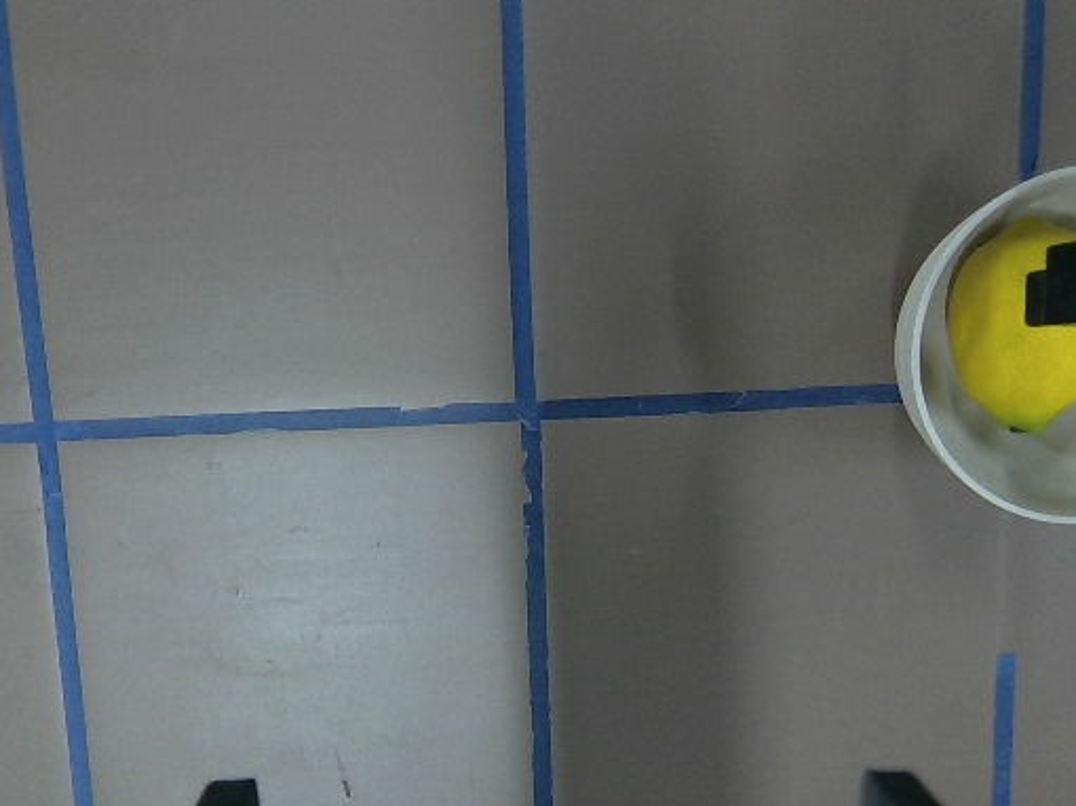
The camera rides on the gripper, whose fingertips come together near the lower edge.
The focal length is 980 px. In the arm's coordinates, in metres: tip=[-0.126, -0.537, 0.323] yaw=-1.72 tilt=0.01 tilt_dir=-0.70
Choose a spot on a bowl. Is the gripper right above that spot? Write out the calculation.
Bowl: pixel (1041, 490)
Going straight down, the gripper lands at: (504, 491)
Gap right in the image ≈ 0.242 m
Gap up in the image ≈ 0.001 m
Image right, in the arm's axes = (cos(yaw), sin(yaw)) = (cos(-1.72), sin(-1.72)) = (-0.149, -0.989)
Image up, in the arm's axes = (-sin(yaw), cos(yaw)) = (0.989, -0.149)
Move = gap right × image right + gap up × image up = 0.242 × (-0.149, -0.989) + 0.001 × (0.989, -0.149) = (-0.035, -0.239) m
Goal = tip + move = (-0.126, -0.537) + (-0.035, -0.239) = (-0.161, -0.776) m
Length of the move = √((-0.035)² + (-0.239)²) = 0.242 m
Lined up (within 0.02 m)? 0.242 ≥ 0.02, so no
